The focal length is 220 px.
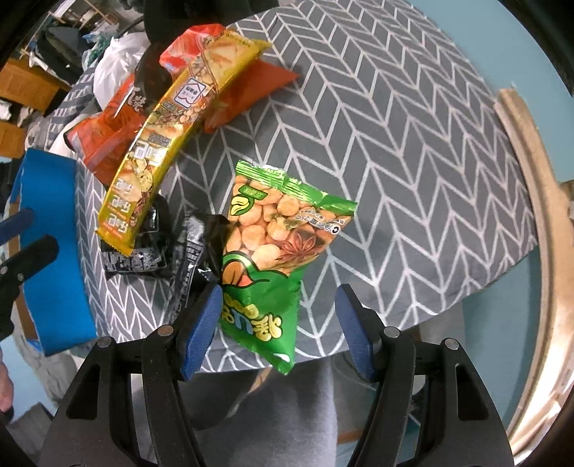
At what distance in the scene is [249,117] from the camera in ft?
0.582

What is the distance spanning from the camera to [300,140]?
0.548 ft

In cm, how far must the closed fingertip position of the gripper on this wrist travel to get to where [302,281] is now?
4.0

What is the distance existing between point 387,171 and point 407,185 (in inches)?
0.76

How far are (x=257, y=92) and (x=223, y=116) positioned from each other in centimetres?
3.6

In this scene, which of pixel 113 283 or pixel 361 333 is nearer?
pixel 361 333

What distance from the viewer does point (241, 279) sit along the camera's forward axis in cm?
11.1

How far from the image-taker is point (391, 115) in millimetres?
150

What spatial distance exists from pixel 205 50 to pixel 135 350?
0.654 ft

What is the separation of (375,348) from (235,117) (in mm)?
199

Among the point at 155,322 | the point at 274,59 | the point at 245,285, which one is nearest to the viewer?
the point at 245,285

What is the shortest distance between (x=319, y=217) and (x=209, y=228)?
58 millimetres

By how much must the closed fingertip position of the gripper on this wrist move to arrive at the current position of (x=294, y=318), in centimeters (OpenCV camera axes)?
(1.0, 2.0, 1.1)

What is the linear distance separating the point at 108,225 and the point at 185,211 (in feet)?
0.241

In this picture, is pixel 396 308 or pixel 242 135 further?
pixel 242 135

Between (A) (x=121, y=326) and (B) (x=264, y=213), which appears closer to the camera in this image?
(B) (x=264, y=213)

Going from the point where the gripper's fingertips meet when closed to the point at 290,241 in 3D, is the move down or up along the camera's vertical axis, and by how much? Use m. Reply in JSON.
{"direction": "up", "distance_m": 0.032}

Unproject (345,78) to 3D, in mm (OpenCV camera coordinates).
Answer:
(61, -139, 158)

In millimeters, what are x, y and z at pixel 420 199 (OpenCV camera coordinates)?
(111, -26, 144)

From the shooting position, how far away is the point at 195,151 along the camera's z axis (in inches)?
7.43

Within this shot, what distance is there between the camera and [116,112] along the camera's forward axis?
0.130m

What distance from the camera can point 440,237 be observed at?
0.458 ft

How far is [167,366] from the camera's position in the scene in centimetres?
5.4

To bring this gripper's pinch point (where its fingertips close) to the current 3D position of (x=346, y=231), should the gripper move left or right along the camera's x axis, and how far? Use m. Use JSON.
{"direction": "right", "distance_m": 0.049}

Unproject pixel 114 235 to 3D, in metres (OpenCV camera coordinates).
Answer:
(-0.138, 0.002, 0.150)

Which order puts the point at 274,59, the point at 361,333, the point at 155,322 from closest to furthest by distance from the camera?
1. the point at 361,333
2. the point at 274,59
3. the point at 155,322

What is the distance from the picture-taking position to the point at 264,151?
0.173m
